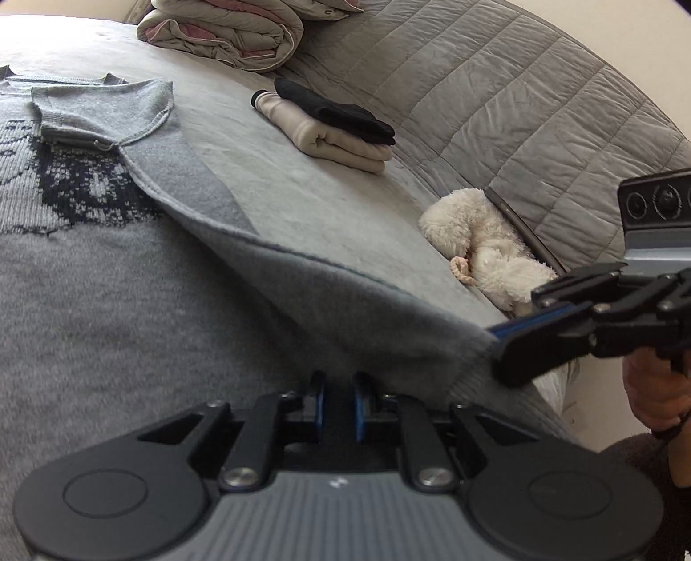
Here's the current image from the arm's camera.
How much farther away does the spot at pixel x=216, y=172 sit than the spot at pixel x=190, y=192?
(A) 67 millimeters
(B) 35 millimeters
Answer: (A) 67 millimeters
How much farther away does the spot at pixel x=533, y=193 sit than the spot at pixel x=576, y=342?
(A) 275 millimeters
(B) 485 millimeters
(C) 89 millimeters
(D) 156 millimeters
Answer: (B) 485 millimeters
How much farther away does the spot at pixel x=601, y=231 sit than the spot at pixel x=221, y=313?
(A) 1072 millimeters
(B) 616 millimeters
(C) 203 millimeters
(D) 354 millimeters
Answer: (D) 354 millimeters
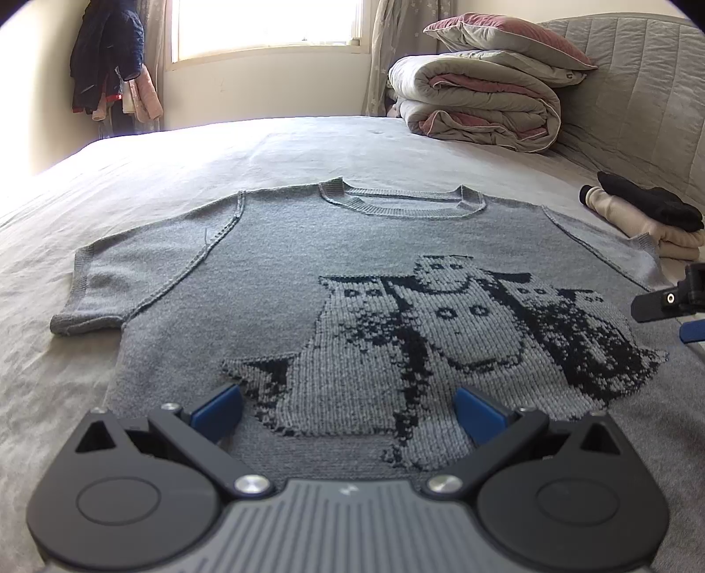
How much farther away does the spot at pixel x=516, y=214 sit than the spot at pixel x=536, y=510?
(A) 80 millimeters
(B) 42 millimeters
(C) 150 millimeters
(D) 283 millimeters
Answer: (D) 283 millimeters
How much farther away does the spot at pixel x=536, y=223 sit than the spot at pixel x=79, y=322?
(A) 108 millimeters
(B) 224 millimeters
(C) 156 millimeters
Answer: (C) 156 millimeters
